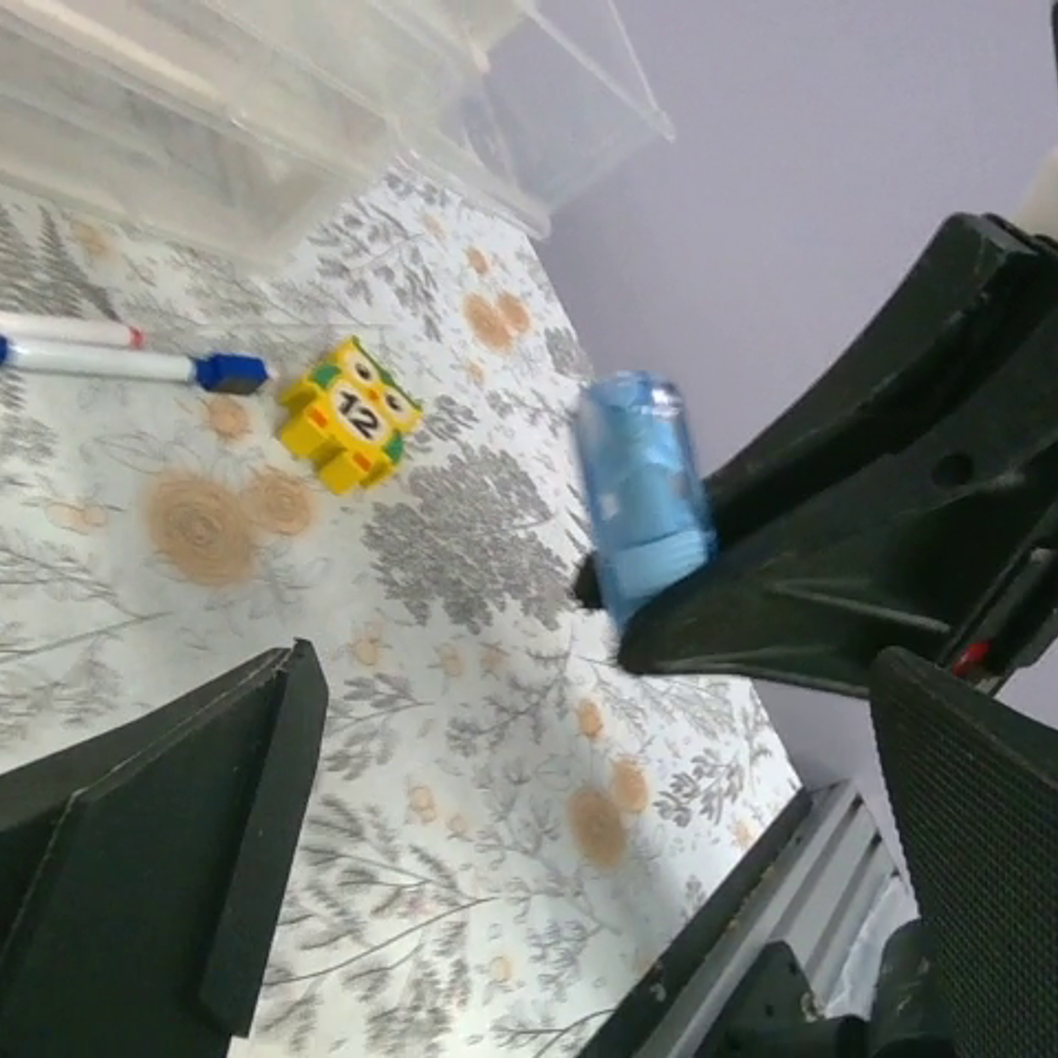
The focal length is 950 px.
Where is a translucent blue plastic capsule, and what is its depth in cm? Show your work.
Pixel: (649, 512)
Opposite edges: (587, 507), (701, 483)
Size in the image = sqrt((701 - 587)^2 + (507 - 483)^2) = 116 px
Real size ≈ 2.3 cm
Distance = focal length * real size / size in the image = 950 * 2.3 / 116 = 18.8 cm
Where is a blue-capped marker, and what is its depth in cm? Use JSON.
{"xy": [225, 373], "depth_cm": 36.3}
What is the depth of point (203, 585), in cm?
32.6
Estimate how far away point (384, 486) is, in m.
0.429
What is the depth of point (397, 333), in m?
0.495
